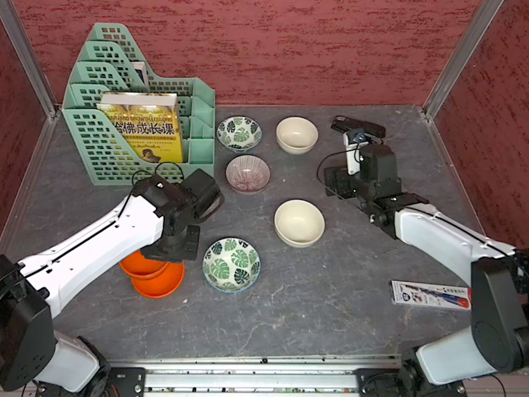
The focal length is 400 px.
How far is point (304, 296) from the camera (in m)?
0.87
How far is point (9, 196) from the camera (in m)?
1.04
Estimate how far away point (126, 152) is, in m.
0.95
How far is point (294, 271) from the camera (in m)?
0.91
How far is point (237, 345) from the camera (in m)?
0.81
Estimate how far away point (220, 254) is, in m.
0.90
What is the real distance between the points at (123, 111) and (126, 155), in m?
0.14
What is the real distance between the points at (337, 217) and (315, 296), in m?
0.21
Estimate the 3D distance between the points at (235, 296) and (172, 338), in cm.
15.6
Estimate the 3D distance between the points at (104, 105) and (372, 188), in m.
0.57
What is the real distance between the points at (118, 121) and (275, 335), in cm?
56.6
